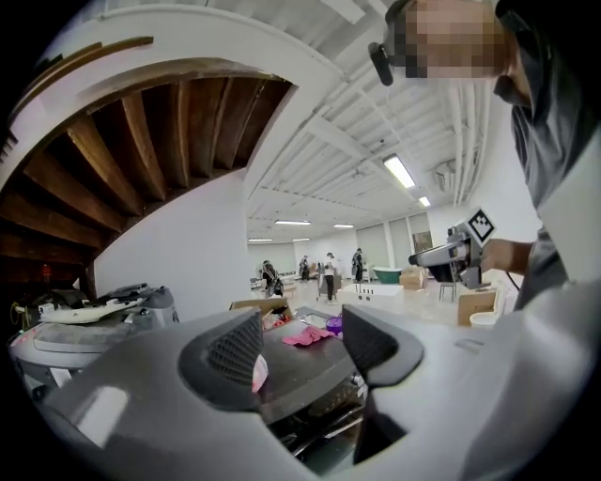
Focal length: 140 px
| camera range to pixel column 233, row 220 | 1.576 m |
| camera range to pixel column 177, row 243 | 1.142 m |
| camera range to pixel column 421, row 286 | 3.340 m |
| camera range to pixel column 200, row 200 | 1.333 m |
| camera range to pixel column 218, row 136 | 1.003 m |
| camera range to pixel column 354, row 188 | 2.811 m |
